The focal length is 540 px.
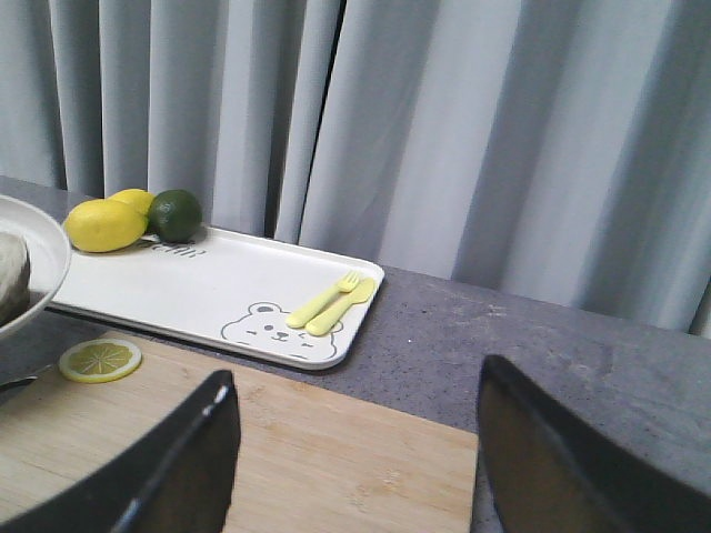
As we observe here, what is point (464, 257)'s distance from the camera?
74.6cm

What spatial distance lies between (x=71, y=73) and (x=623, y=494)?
91.1cm

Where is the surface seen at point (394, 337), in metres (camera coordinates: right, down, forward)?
(0.038, 0.087, 0.576)

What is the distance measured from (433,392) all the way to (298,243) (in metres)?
0.38

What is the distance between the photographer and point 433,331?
1.958 feet

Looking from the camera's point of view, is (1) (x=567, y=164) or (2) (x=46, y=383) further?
(1) (x=567, y=164)

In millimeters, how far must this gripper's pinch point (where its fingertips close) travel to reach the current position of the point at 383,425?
311

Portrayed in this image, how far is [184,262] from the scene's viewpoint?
0.66 metres

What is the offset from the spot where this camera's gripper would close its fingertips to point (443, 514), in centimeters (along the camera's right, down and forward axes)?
(5.2, 13.0, 22.4)

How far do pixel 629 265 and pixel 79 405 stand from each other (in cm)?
65.0

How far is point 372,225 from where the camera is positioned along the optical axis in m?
0.79

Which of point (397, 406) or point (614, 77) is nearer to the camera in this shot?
point (397, 406)

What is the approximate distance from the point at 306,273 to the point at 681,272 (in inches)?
18.09

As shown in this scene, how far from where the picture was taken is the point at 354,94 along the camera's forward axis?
70.7 cm

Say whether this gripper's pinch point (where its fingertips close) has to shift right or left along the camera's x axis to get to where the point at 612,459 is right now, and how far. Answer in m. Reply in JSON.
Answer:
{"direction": "right", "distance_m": 0.034}

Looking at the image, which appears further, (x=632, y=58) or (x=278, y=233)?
(x=278, y=233)

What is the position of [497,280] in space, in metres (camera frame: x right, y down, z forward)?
(0.195, 0.036, 0.770)

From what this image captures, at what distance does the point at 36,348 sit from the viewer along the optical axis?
472mm

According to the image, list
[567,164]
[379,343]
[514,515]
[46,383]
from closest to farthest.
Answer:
[514,515] < [46,383] < [379,343] < [567,164]

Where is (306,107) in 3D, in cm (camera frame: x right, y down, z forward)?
(-7.1, -19.8, 73.1)

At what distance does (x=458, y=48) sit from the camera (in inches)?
26.03

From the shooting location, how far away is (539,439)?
0.09m

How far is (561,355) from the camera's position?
0.58 metres

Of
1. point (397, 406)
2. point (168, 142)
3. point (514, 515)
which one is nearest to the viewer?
point (514, 515)

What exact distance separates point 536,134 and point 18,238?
1.881ft

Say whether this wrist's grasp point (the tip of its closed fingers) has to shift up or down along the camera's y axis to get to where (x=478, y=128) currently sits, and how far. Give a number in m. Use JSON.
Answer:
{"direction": "up", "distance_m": 0.188}

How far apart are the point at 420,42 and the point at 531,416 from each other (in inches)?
26.04
